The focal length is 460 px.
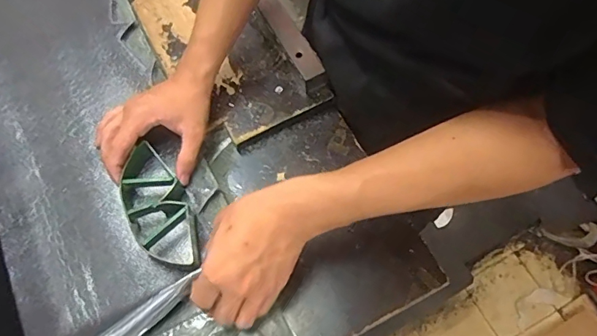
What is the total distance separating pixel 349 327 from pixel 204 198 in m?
0.206

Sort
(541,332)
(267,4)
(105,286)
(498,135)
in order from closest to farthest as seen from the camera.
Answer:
(498,135), (105,286), (267,4), (541,332)

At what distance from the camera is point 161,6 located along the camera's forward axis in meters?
0.632

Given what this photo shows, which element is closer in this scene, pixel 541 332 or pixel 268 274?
pixel 268 274

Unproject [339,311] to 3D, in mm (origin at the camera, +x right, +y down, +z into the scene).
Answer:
(43, 152, 482)

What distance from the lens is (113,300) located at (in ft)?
1.507

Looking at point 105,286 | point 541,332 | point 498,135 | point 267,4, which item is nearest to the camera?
point 498,135

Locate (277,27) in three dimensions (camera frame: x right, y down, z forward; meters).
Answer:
(-0.026, -0.174, 0.566)

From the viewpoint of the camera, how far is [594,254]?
1.407 m

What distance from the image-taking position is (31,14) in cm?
61.8

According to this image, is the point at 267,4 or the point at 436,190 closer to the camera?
the point at 436,190

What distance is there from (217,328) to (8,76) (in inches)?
16.64

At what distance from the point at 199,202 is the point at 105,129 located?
13.8 centimetres

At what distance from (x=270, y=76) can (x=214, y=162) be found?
0.131m

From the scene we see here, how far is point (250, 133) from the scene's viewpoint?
547 millimetres

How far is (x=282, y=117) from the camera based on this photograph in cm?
55.4

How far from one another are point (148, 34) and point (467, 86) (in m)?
0.425

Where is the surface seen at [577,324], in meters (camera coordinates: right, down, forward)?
(0.863, 0.484, 1.407)

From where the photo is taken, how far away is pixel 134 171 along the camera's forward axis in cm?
51.8

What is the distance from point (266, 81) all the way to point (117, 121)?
183 millimetres

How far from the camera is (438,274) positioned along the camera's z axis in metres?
0.489

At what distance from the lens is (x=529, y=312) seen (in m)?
1.422

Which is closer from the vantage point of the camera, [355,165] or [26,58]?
[355,165]
